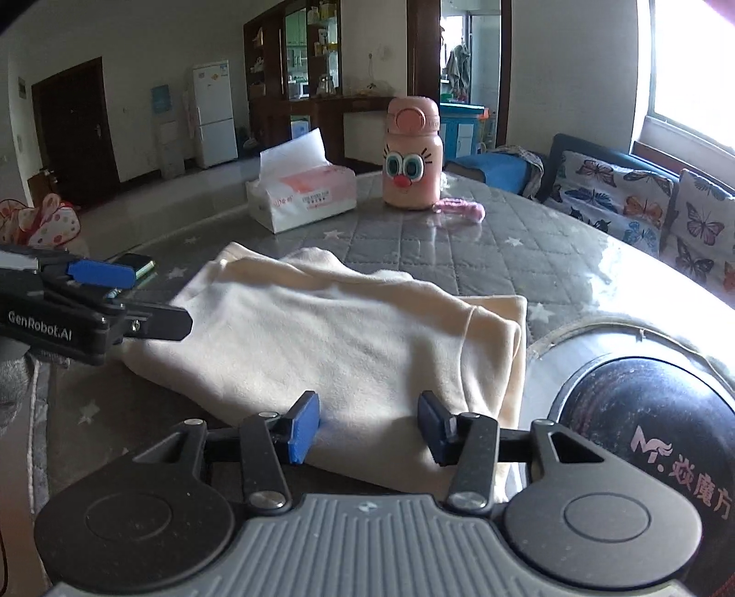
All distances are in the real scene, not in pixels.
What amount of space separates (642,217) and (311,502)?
1.734 meters

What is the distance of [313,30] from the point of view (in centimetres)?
265.2

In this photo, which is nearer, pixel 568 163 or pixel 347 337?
pixel 347 337

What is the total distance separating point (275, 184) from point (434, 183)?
0.208m

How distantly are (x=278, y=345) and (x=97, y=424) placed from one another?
15.0 cm

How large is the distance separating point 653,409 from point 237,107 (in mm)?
5036

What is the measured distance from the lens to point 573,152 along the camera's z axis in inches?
53.79

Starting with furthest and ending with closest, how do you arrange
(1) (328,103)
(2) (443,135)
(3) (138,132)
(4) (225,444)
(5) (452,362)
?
(3) (138,132), (2) (443,135), (1) (328,103), (5) (452,362), (4) (225,444)

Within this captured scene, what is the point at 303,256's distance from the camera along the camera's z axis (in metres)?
0.283

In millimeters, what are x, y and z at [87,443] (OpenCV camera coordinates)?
(-191, 85, 162)

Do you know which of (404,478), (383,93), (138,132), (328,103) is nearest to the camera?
(404,478)

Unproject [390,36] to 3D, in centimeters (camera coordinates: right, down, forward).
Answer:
(18.6, -222.6, 201.6)

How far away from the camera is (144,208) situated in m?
2.987

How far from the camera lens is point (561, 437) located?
0.247ft

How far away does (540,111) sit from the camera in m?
1.535

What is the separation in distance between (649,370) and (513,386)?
0.478 ft

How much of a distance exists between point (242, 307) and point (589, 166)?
1.744 m

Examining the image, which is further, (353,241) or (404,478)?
(353,241)

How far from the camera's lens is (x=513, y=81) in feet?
5.130

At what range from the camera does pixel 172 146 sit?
3551 millimetres

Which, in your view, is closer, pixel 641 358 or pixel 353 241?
pixel 641 358

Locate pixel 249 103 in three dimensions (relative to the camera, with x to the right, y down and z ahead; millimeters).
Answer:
(-1616, -2950, 3803)

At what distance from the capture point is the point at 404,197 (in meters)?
0.436
